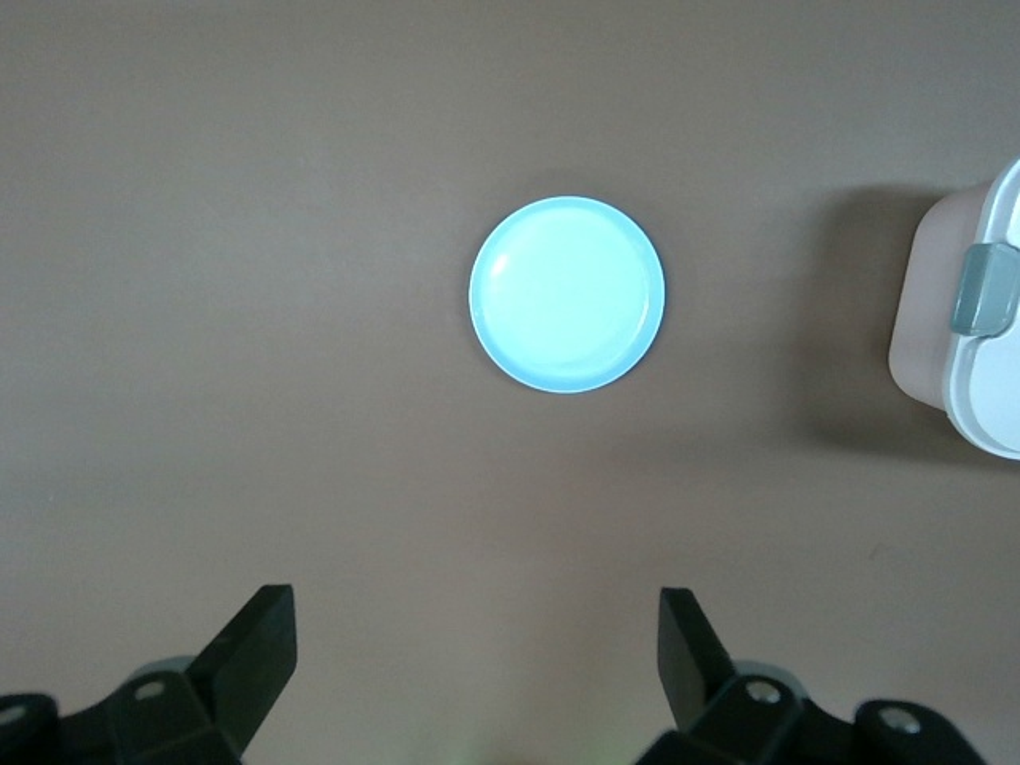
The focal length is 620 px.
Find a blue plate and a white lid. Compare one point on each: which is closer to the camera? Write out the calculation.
Blue plate: at (568, 287), depth ≈ 60.1 cm
White lid: at (982, 367), depth ≈ 44.5 cm
Comparison: 44.5 < 60.1
Answer: white lid
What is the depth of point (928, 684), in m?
0.652
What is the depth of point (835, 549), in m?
0.634
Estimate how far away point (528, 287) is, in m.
0.602
